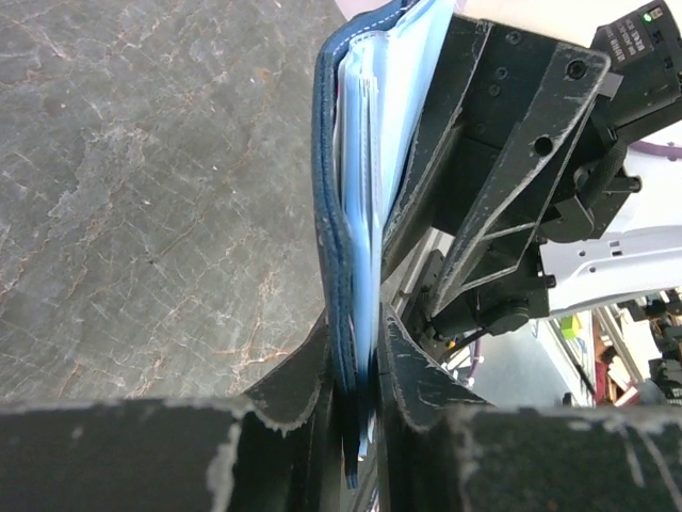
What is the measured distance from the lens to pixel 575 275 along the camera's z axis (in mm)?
416

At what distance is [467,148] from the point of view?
0.215 m

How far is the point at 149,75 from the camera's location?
1.171 ft

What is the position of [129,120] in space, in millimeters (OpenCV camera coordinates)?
(-148, -95, 330)

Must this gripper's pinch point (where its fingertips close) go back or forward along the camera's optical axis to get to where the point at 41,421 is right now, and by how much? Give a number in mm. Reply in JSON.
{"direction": "back", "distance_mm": 113}

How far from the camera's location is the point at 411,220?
0.196 meters

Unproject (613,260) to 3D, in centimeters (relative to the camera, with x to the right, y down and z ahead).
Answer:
(25.0, 0.4, 40.6)

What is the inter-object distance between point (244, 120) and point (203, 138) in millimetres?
57

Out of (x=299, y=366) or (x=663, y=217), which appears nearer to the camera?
(x=299, y=366)

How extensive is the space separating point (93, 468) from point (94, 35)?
14.81 inches

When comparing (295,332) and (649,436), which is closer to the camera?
(649,436)

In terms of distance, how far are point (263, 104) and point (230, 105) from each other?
0.148 feet

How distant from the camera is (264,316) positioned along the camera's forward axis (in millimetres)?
362

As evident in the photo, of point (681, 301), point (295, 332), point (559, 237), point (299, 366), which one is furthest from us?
point (681, 301)

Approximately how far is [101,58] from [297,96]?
0.208 m

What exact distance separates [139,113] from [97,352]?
17.3 cm

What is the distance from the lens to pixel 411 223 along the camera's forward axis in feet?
0.649

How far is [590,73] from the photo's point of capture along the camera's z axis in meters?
0.177

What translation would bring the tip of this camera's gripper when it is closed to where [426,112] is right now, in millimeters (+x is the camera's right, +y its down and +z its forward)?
(31, -81, 47)

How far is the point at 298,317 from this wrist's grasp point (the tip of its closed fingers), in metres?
0.245

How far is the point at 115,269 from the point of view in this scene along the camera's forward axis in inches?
11.32

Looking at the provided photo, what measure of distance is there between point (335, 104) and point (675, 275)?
426 mm

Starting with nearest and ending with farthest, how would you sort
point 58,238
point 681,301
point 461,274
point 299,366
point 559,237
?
point 299,366 < point 461,274 < point 58,238 < point 559,237 < point 681,301

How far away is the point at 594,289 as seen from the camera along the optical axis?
0.418 meters

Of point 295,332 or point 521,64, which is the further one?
point 295,332

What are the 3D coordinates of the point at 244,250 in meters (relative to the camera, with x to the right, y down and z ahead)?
(-0.076, -0.005, 0.369)

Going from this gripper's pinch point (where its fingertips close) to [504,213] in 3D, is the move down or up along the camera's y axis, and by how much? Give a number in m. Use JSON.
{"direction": "up", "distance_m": 0.039}
